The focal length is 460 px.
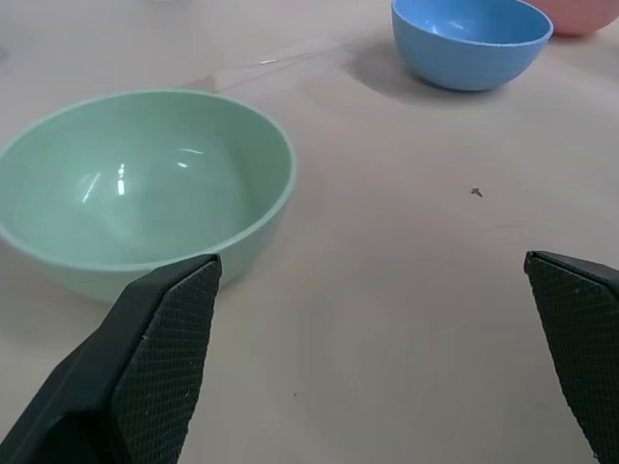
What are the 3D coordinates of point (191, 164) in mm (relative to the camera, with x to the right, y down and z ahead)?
(-71, -41, 279)

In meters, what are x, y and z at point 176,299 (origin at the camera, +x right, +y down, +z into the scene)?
(-0.022, 0.011, 0.078)

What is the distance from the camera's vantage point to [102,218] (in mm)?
256

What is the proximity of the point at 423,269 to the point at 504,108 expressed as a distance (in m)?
0.210

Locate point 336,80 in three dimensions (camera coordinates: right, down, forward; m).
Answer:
(0.025, -0.137, 0.406)

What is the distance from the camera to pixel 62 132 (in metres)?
0.246

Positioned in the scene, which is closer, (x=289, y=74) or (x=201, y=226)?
(x=201, y=226)

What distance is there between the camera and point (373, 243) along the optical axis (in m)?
0.262

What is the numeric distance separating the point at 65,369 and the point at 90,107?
0.224 m

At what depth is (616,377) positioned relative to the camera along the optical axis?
0.069 metres

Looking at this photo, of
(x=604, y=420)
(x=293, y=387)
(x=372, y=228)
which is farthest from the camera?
(x=372, y=228)

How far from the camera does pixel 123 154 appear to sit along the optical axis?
27.5 centimetres

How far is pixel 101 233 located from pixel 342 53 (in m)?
0.300

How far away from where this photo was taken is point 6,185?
0.214 meters

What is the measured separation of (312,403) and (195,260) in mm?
119

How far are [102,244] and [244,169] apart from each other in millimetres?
85

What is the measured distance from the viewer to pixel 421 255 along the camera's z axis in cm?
25.6

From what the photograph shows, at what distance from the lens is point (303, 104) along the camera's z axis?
1.233 ft

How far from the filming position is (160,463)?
0.069 m

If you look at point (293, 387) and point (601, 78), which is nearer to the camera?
point (293, 387)

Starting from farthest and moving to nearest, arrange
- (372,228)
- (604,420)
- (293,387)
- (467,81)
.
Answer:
(467,81) → (372,228) → (293,387) → (604,420)

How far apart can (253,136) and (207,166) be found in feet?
0.126
